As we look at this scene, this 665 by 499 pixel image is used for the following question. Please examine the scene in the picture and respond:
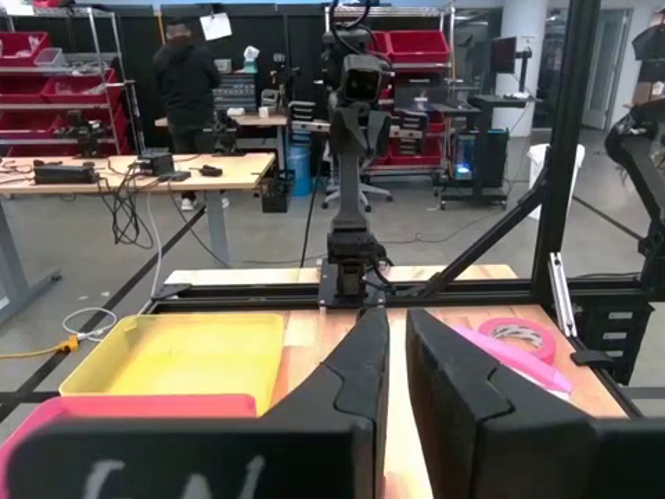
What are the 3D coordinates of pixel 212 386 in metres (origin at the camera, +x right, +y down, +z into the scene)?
(-0.171, 0.196, 0.652)

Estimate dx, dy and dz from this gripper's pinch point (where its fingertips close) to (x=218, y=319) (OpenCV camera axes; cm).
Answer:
(-20.3, 9.5, 64.0)

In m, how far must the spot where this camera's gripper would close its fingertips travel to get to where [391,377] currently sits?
0.58

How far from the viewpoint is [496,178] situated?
3.73 metres

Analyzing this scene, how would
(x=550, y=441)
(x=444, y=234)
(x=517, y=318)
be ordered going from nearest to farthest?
(x=550, y=441)
(x=517, y=318)
(x=444, y=234)

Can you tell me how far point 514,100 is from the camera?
3.42m

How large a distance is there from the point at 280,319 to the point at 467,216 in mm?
3198

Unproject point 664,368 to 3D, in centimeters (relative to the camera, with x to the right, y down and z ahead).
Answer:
(147.7, 52.7, 188.7)

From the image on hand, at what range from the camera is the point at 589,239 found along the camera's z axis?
318.0cm

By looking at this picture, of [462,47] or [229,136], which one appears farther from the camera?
[462,47]

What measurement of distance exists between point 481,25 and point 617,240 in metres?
2.06

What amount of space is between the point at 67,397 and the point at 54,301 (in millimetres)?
2555

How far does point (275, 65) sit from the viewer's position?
13.336 feet

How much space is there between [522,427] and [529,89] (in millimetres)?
4201

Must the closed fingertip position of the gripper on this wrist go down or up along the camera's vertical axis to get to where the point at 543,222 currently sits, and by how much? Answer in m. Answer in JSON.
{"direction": "up", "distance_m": 0.068}

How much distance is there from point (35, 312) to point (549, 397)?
10.164ft

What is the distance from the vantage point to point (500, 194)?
3790 mm

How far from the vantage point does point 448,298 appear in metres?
0.83

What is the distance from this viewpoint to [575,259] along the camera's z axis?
2870mm

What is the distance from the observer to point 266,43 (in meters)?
4.03

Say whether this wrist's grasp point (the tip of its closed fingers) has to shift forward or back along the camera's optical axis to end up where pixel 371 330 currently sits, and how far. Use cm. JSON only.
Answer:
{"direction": "back", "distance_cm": 1.8}

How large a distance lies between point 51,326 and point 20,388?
0.51 m

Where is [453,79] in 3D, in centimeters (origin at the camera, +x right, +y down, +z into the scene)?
(100.6, -140.2, 365.6)

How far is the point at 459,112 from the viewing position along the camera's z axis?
3592 millimetres

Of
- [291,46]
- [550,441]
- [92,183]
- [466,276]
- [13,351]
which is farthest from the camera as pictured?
[291,46]

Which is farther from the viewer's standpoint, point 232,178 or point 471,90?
point 471,90
